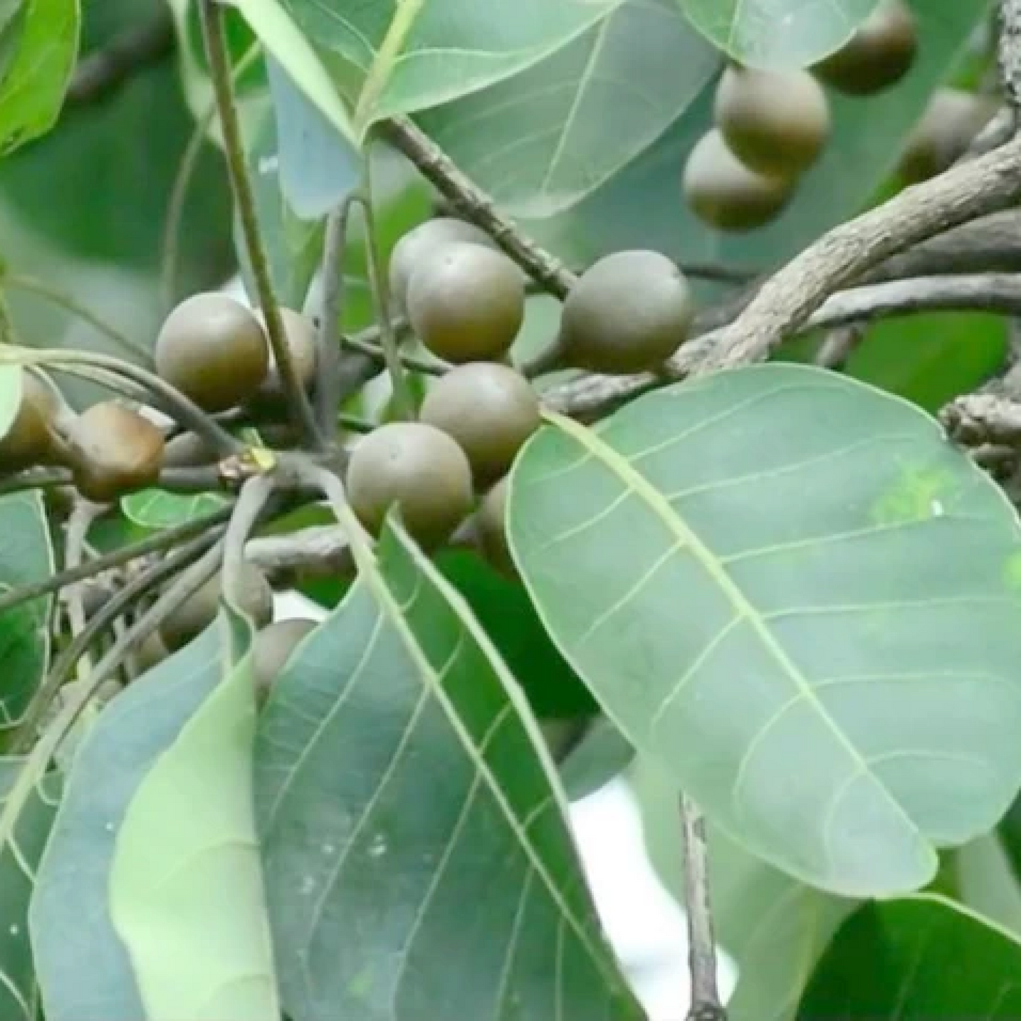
What's the camera's distance to the unripe green fruit at (626, 314)? Answer in a sentence.
The depth is 464 millimeters.

Out of the point at (747, 832) and the point at (738, 42), which is closer in? Tell me briefly.
Closer: the point at (747, 832)

Range to the point at (441, 262)? Tell me briefly.
Maybe 460 millimeters.

Estimate depth: the point at (412, 629). Tell me briefly.
Close to 411 millimeters.

I need the actual distance from the unripe green fruit at (626, 314) to the point at (738, 42), not the on-screen one. Tell me briefly.
40 millimeters

The point at (412, 629) from the point at (441, 262), distance? Tell me briefly.
68 millimeters or so.

